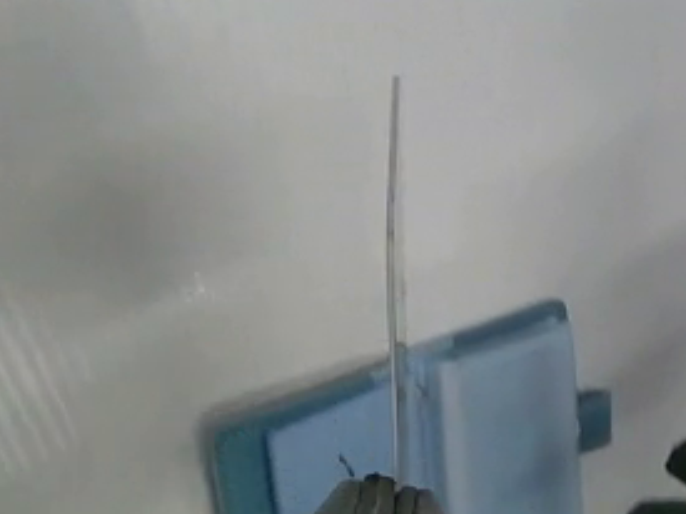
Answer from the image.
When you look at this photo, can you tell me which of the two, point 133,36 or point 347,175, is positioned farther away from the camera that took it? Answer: Point 347,175.
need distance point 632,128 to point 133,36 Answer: 0.210 meters.
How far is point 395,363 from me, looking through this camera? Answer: 0.306 meters.
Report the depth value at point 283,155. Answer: 0.286 meters.
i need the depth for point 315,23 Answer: 0.289 meters.
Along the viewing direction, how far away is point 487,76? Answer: 0.333 meters.
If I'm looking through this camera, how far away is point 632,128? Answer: 0.385 meters.
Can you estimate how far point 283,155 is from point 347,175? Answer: 0.024 meters.
